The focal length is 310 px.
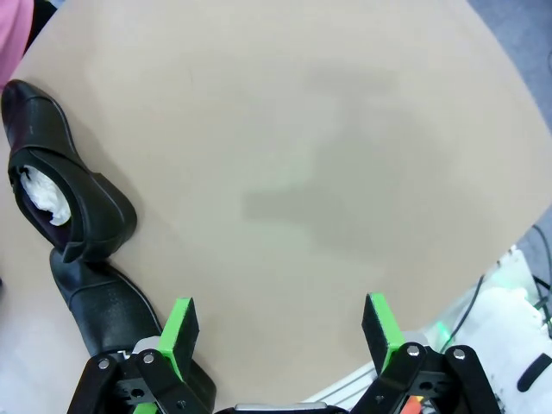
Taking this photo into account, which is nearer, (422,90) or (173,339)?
(173,339)

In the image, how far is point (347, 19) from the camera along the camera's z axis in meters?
0.262

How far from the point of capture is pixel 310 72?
276 mm

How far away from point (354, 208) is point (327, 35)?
17.1 cm

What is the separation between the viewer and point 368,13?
0.259 metres

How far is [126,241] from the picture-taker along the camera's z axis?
0.302 m

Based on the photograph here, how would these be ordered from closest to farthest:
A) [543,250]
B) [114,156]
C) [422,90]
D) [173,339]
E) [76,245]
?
[173,339]
[76,245]
[422,90]
[114,156]
[543,250]

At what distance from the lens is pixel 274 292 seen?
32.1cm

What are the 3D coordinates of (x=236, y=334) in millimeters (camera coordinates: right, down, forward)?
(-47, 141, 334)

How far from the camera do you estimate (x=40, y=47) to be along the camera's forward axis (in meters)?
0.283

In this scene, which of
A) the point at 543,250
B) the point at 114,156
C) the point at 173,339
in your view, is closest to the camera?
the point at 173,339

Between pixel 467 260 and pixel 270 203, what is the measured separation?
0.226 meters

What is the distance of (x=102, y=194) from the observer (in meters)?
0.257

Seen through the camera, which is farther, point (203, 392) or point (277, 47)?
point (203, 392)

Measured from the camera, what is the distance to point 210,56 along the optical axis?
27.8cm

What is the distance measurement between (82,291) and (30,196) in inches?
4.63

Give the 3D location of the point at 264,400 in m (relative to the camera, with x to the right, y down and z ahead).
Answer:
(-0.017, 0.246, 0.352)

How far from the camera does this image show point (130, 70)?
0.285 m

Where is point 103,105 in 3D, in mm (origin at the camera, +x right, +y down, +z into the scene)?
(-191, -114, 294)

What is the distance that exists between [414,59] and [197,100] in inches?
8.59

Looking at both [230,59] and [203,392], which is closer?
[230,59]

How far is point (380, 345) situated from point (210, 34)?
11.82 inches

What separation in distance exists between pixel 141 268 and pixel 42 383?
38.4 centimetres
